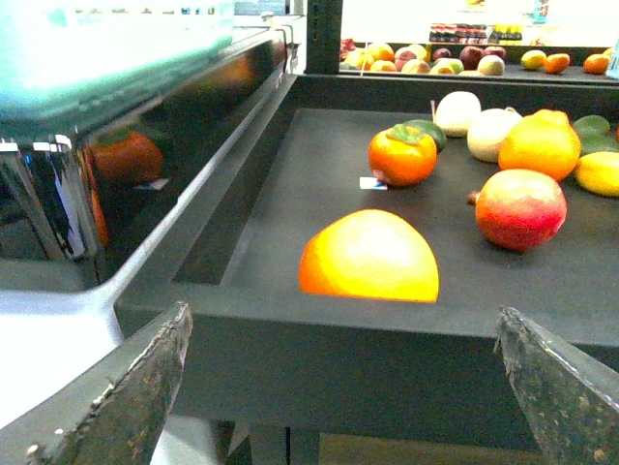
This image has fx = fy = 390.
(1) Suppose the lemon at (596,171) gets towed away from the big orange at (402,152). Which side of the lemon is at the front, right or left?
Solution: right
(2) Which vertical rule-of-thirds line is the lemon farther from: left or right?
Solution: left
